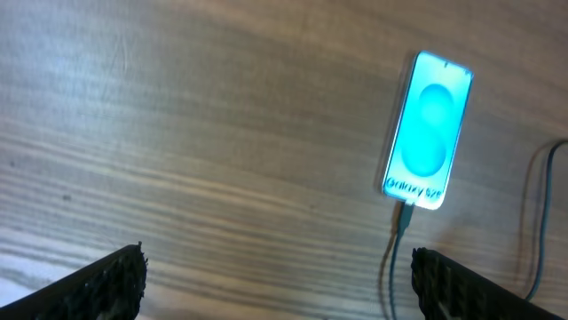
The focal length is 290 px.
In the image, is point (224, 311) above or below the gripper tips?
In the image, point (224, 311) is below the gripper tips.
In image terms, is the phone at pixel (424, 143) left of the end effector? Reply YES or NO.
NO
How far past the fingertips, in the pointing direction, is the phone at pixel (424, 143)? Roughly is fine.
8 in ahead.
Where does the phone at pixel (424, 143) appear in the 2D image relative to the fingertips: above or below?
The phone at pixel (424, 143) appears above the fingertips in the 2D image.
